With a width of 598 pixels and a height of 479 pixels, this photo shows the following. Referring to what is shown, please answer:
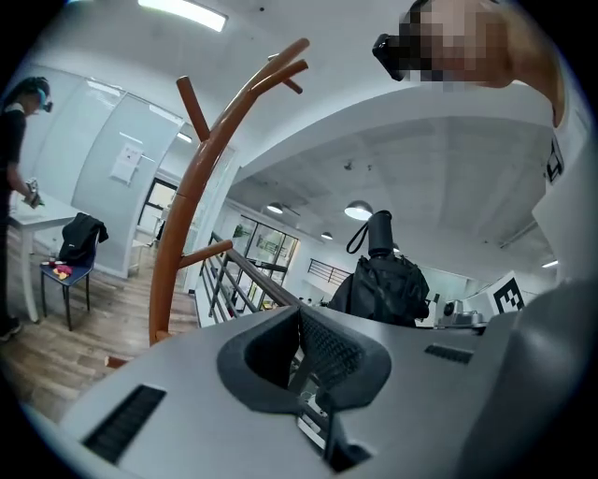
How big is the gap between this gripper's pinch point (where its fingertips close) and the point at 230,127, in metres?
0.24

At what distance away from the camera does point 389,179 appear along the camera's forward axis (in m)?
2.69

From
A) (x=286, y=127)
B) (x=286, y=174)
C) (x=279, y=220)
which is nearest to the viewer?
(x=286, y=127)

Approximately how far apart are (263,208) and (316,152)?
3082 mm

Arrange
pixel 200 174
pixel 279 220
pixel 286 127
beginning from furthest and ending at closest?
pixel 279 220, pixel 286 127, pixel 200 174

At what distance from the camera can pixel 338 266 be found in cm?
635.0

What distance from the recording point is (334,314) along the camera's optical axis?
0.09m

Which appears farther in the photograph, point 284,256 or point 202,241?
point 284,256

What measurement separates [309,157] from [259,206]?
2806 mm

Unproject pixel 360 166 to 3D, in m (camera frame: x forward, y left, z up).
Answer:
(2.738, -1.351, 1.545)

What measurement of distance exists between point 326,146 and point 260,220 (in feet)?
12.45

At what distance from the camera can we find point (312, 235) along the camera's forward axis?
254.82 inches

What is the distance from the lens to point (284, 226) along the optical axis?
6065 mm

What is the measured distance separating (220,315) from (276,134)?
2278 millimetres

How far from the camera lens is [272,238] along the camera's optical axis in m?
6.11

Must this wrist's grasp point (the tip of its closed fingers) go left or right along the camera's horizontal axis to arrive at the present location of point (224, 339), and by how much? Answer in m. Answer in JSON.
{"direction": "left", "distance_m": 0.046}

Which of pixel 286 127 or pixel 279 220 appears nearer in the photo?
pixel 286 127

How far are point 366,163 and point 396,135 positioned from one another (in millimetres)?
889

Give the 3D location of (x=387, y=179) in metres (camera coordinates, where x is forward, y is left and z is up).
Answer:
(2.720, -1.995, 1.318)

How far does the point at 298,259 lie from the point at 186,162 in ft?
18.95

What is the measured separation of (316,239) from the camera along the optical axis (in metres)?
6.75

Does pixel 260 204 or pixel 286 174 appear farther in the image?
pixel 260 204

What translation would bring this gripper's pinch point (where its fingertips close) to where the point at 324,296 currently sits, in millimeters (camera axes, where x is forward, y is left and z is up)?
(6319, -1274, -2730)

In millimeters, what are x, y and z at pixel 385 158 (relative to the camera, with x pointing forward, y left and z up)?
(2236, -1667, 1517)

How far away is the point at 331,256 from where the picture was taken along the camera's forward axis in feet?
22.06

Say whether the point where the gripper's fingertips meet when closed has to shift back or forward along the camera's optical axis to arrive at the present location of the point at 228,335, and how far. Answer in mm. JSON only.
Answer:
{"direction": "back", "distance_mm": 47}

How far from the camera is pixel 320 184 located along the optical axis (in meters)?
3.94
